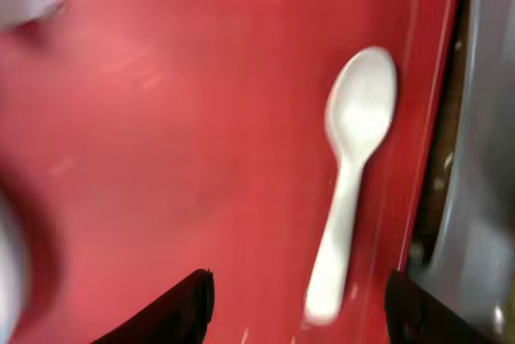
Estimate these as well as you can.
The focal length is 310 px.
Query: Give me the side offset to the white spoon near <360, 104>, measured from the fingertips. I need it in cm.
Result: Right 3.2 cm
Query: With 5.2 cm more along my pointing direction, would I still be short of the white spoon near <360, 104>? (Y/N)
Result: Y
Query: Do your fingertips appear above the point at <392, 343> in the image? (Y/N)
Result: Y
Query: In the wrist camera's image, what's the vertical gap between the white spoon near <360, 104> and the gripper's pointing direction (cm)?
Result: Up 3.6 cm
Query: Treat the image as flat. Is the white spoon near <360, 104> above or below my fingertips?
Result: Above
